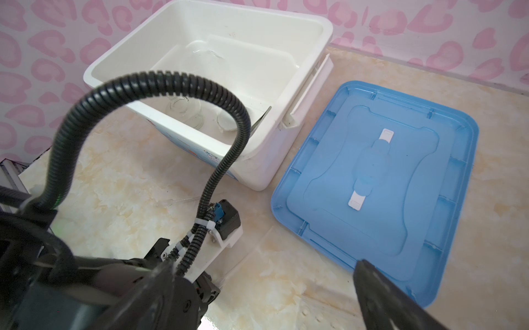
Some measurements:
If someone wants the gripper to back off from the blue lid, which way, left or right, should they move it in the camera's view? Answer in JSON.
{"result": "left"}
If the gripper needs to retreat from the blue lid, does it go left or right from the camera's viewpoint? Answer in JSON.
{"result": "left"}
